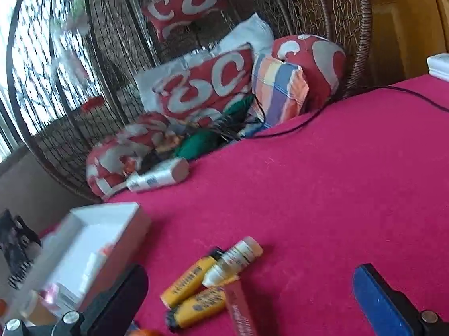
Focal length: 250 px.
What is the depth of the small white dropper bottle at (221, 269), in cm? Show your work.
Real span ≈ 6.4 cm
Edges: (203, 285), (257, 242)
Span in pixels = √((257 − 203)² + (285 − 242)²) = 69 px
Depth = focal length × real span / span in pixels = 250 × 6.4 / 69 = 23.2 cm
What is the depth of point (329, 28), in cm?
52.3
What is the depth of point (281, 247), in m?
0.227
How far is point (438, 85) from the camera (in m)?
0.320
